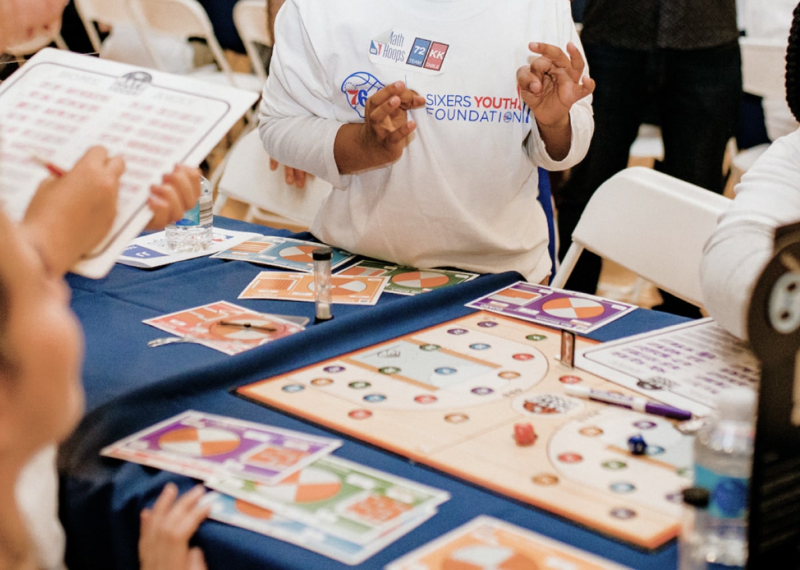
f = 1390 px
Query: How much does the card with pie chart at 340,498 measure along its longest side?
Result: about 0.7 ft
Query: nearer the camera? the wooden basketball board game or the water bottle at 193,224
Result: the wooden basketball board game
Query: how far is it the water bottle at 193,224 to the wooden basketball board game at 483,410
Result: about 2.2 ft
